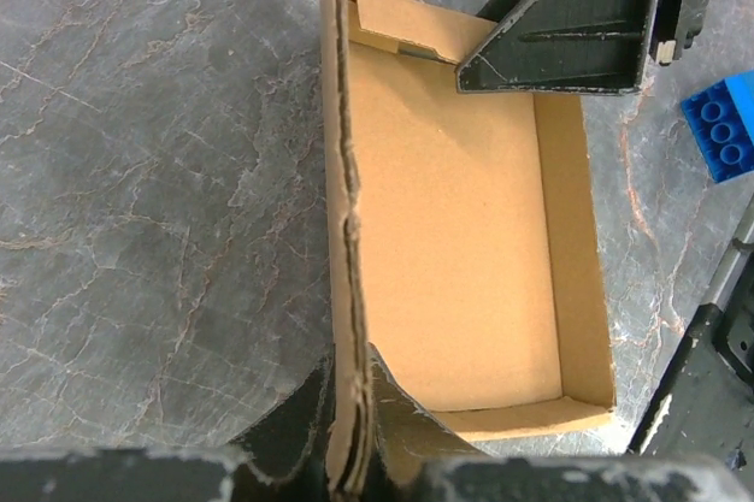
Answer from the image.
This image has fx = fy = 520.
How long is the blue block seen at column 720, row 135 in actual size?
=> In real life, the blue block seen at column 720, row 135 is about 63 millimeters long.
Camera distance of the blue block seen at column 720, row 135?
=> The camera's distance to the blue block seen at column 720, row 135 comes out to 357 millimeters.
Say the depth of the box seen at column 469, row 291.
=> The estimated depth of the box seen at column 469, row 291 from the camera is 265 millimeters.
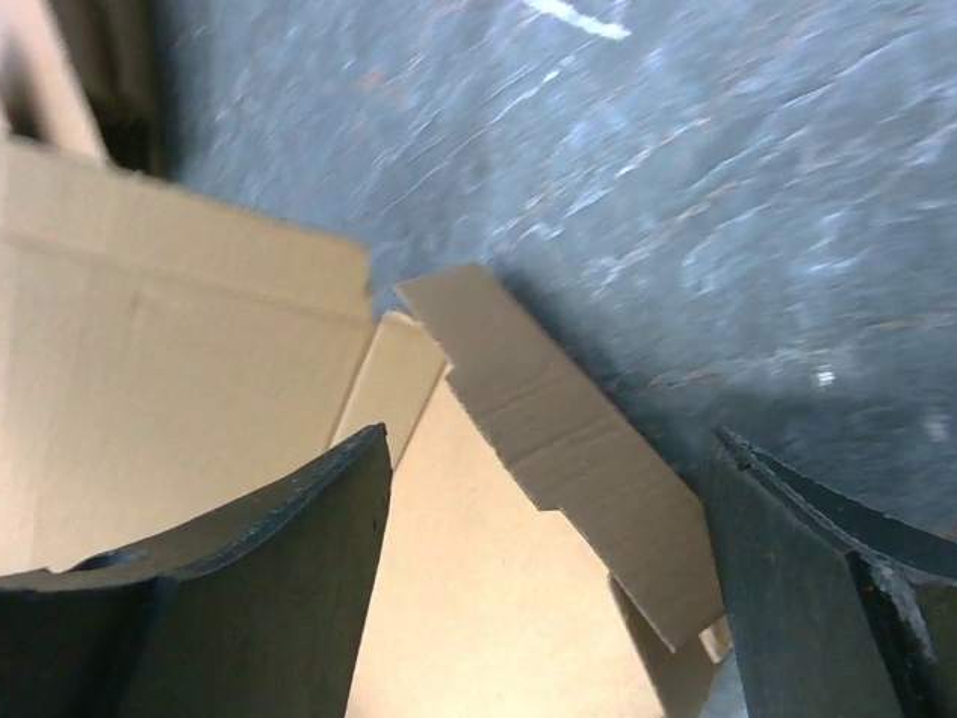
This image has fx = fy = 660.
How long is the cardboard strip seen at column 587, row 469 in actual size?
=> In real life, the cardboard strip seen at column 587, row 469 is about 121 millimeters long.
Camera distance of the box seen at column 154, row 355?
=> The camera's distance to the box seen at column 154, row 355 comes out to 194 millimeters.
Say the depth of the cardboard strip seen at column 587, row 469.
=> The estimated depth of the cardboard strip seen at column 587, row 469 from the camera is 160 millimeters.
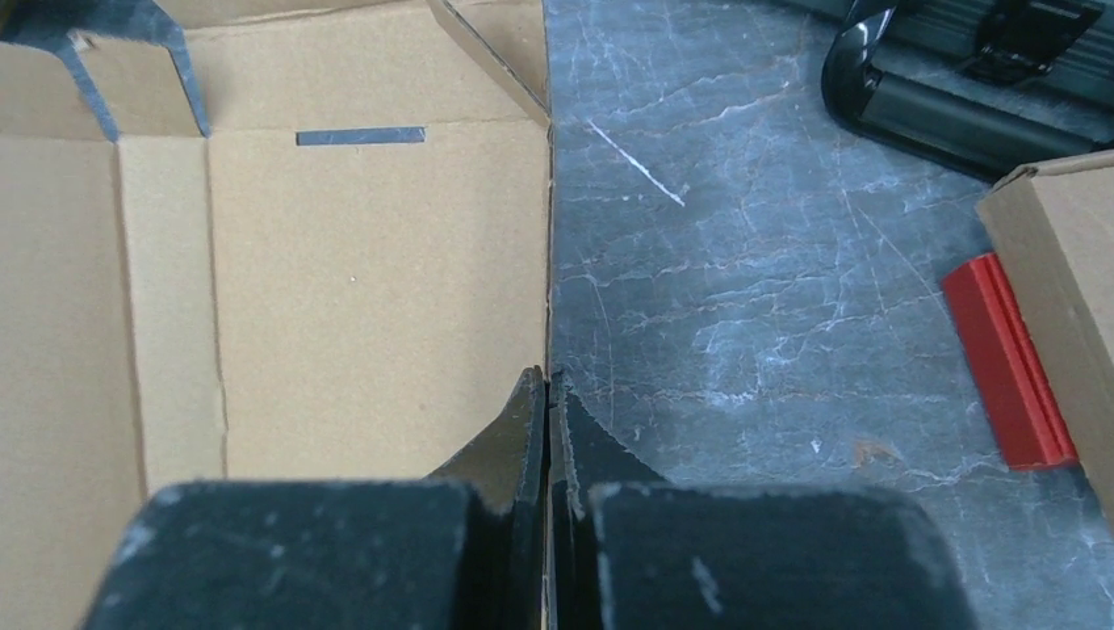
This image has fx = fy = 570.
How long is the red slab seen at column 1022, row 412 in actual size?
=> In real life, the red slab seen at column 1022, row 412 is about 80 millimeters long.
Camera distance of the box seen at column 276, row 274?
=> The camera's distance to the box seen at column 276, row 274 comes out to 185 millimeters.
Say the depth of the red slab seen at column 1022, row 412.
=> The estimated depth of the red slab seen at column 1022, row 412 from the camera is 207 millimeters.
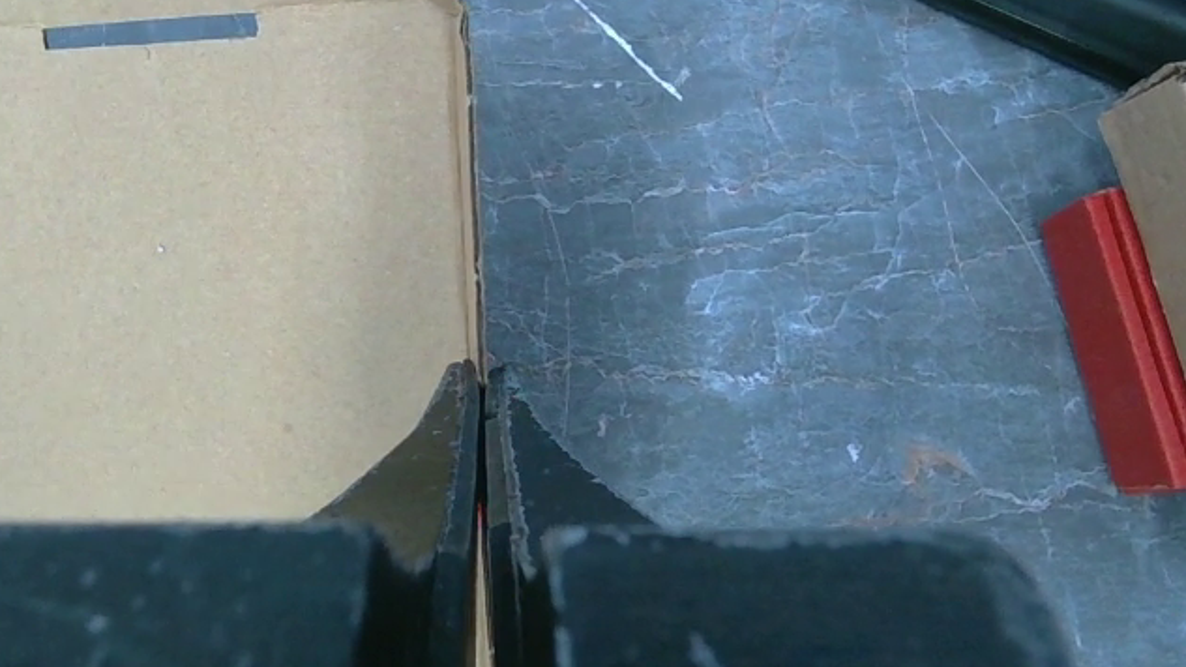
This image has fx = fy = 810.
Camera distance of the red slab seen at column 1149, row 431?
=> The camera's distance to the red slab seen at column 1149, row 431 comes out to 210 millimeters.
Say the depth of the box seen at column 90, row 244.
=> The estimated depth of the box seen at column 90, row 244 from the camera is 185 millimeters.
